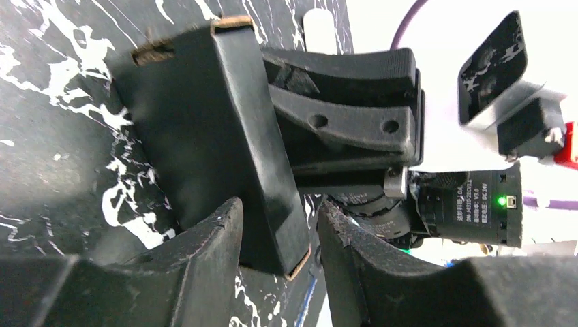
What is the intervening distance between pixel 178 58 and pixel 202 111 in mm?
23

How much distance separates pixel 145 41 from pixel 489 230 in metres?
0.24

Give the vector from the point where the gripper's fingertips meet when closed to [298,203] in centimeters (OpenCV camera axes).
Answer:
(1.0, 0.3, 1.2)

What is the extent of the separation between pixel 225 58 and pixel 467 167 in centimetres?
12.3

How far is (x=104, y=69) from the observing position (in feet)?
0.49

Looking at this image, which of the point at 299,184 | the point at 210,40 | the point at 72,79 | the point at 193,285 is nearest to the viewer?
the point at 193,285

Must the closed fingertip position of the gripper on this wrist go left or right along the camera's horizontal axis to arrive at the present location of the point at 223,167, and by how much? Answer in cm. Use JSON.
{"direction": "left", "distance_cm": 2.6}

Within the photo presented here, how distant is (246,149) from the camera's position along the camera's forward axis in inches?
5.05

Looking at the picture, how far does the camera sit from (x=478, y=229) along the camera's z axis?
0.19 metres

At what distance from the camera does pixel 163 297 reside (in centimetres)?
5.2

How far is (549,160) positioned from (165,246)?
0.498 feet

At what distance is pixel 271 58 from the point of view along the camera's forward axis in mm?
154

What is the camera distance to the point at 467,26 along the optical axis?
0.51m

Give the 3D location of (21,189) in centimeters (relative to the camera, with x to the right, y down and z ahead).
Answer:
(-10.8, 0.9, 12.0)

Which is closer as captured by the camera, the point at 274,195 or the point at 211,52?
the point at 211,52

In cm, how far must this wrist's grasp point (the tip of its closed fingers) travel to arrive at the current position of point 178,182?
5.9

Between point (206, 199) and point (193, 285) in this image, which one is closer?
point (193, 285)

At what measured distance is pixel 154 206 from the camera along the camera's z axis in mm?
177

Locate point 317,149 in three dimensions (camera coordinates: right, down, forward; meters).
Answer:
(0.018, -0.009, 0.159)

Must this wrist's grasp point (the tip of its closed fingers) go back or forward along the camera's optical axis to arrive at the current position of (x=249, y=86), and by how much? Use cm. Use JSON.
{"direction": "back", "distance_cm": 2.2}

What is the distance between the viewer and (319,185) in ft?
0.55

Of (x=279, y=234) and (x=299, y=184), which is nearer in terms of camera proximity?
(x=279, y=234)

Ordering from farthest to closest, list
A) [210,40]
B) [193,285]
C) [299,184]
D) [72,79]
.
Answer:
[299,184]
[72,79]
[210,40]
[193,285]

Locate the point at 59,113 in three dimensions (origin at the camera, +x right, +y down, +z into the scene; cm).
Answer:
(-10.1, -2.4, 13.2)

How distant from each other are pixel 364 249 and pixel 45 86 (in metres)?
0.15

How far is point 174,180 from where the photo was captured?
167mm

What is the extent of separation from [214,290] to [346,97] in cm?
12.0
